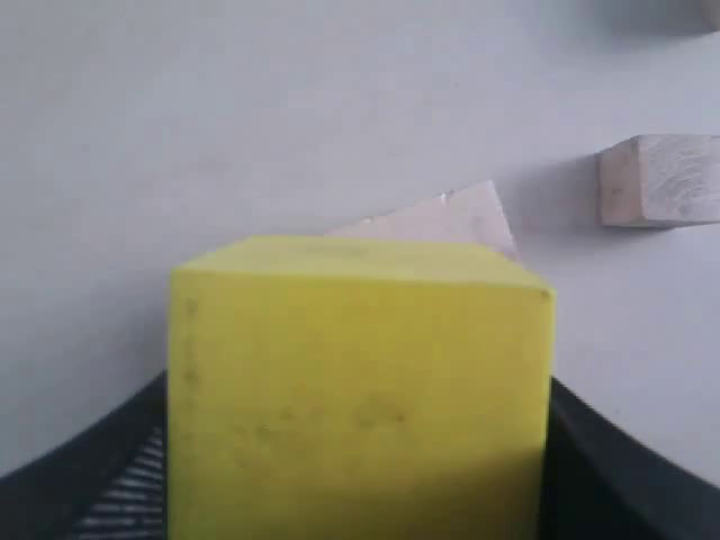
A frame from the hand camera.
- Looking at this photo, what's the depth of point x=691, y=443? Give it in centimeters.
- 27.7 cm.
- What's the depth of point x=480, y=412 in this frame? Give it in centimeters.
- 8.1 cm.
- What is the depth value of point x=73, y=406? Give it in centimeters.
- 27.4 cm.
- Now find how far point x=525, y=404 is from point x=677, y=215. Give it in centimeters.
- 20.3 cm.
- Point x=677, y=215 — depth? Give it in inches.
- 9.6 in.
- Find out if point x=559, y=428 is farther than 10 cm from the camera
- No.
